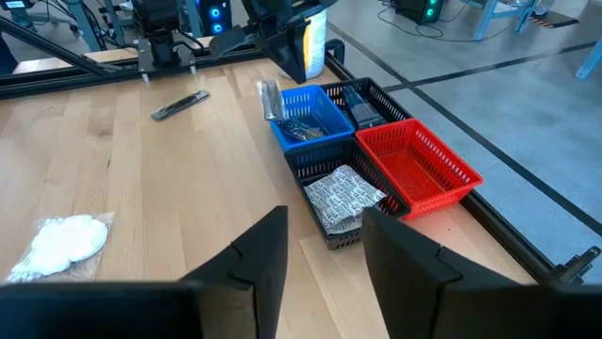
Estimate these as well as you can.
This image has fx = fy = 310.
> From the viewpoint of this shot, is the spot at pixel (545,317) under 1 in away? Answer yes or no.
no
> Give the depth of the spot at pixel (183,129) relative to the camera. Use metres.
0.561 m
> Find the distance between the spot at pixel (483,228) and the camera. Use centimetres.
40.4 cm
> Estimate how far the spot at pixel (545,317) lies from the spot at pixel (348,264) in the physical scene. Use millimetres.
347 mm
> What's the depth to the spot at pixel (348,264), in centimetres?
36.9 cm
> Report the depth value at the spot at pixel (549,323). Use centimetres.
3.7 cm
